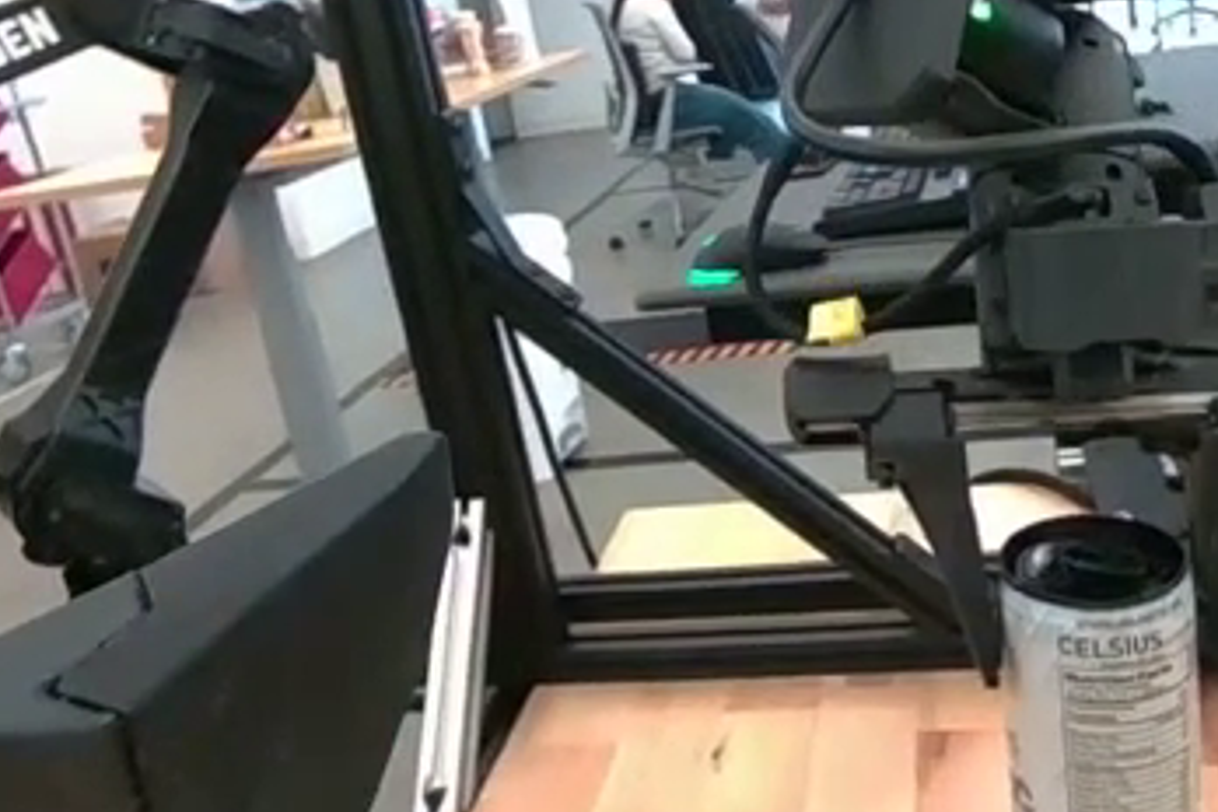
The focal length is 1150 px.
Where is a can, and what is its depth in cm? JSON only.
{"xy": [1097, 589], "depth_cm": 32.5}
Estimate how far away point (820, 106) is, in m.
0.321
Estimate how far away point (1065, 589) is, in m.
0.328
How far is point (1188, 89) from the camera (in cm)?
107.4
